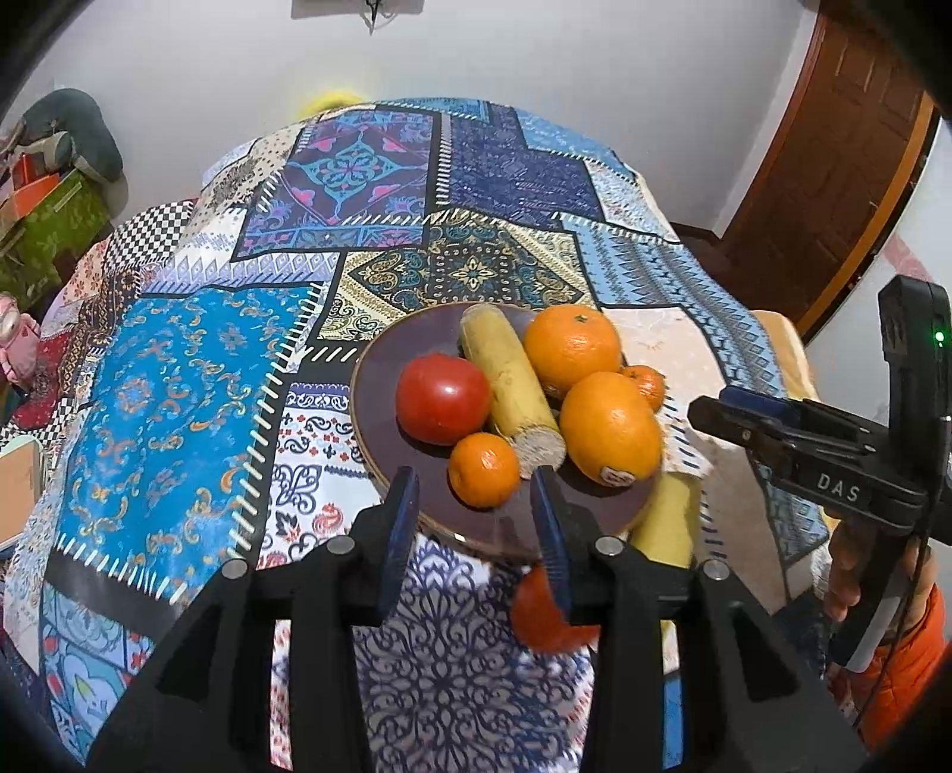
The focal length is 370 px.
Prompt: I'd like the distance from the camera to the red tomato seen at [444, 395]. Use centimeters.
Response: 16.9 centimeters

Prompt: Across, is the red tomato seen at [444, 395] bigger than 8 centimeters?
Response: no

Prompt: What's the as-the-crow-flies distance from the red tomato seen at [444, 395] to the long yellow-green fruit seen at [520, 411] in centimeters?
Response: 4.0 centimeters

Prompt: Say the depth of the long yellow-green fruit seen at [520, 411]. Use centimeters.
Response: 18.2 centimeters

